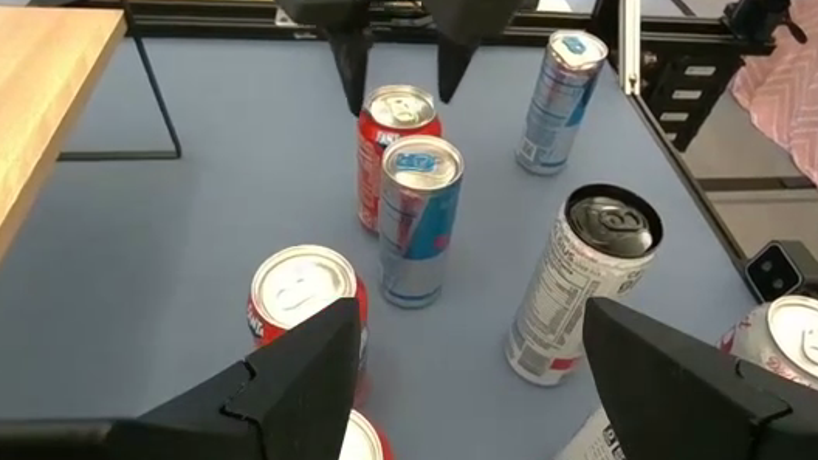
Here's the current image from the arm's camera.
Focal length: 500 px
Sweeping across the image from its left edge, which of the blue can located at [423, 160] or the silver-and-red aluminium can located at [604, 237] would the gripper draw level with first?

the blue can

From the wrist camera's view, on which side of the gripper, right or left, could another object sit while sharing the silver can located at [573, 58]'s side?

right

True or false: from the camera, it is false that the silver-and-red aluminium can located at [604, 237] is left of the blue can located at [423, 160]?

true

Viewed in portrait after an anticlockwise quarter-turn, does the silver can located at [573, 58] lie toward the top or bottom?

top

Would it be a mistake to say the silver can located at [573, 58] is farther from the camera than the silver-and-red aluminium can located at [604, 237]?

no

